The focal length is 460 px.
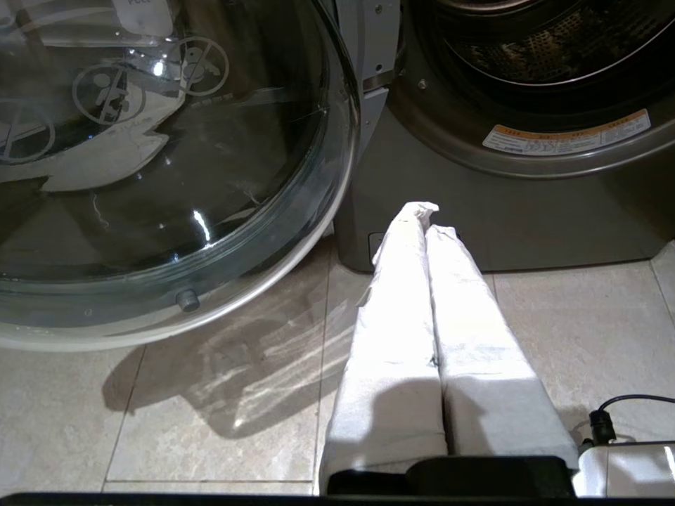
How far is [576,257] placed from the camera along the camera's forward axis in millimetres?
874

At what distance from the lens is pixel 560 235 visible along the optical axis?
81.3 centimetres

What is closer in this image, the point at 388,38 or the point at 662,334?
the point at 388,38

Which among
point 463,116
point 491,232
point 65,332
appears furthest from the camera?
point 491,232

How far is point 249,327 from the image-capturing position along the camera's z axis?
0.912m

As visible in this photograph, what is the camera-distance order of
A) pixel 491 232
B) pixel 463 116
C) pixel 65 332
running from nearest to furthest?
pixel 65 332
pixel 463 116
pixel 491 232

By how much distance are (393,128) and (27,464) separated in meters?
0.814

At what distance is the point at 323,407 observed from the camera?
2.651 feet

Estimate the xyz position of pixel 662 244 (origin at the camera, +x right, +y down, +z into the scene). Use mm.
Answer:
(648, -18, 852)

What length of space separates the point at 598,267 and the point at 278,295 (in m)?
0.669

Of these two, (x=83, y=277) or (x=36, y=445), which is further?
(x=36, y=445)

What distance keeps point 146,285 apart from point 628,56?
0.745 meters

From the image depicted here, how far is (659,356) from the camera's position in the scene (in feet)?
2.600

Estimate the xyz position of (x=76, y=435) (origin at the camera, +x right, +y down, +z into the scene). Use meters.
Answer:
(-0.450, 0.317, 0.828)

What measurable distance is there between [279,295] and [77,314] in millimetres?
507

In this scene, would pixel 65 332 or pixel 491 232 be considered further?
pixel 491 232

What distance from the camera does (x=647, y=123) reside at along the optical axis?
63.5 cm

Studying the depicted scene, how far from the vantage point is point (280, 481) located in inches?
29.60

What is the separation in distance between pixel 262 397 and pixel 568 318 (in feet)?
1.967

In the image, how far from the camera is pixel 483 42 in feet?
3.195

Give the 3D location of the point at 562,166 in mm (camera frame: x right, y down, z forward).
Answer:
(347, -133, 678)

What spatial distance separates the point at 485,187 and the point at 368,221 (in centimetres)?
20.8

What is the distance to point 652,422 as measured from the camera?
2.401ft
